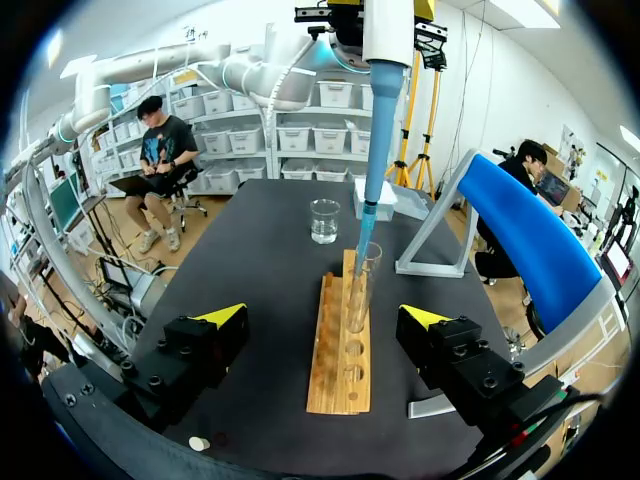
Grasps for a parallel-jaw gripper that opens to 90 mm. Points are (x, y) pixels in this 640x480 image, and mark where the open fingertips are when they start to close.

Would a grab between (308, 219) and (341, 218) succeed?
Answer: Yes

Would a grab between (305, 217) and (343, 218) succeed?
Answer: Yes

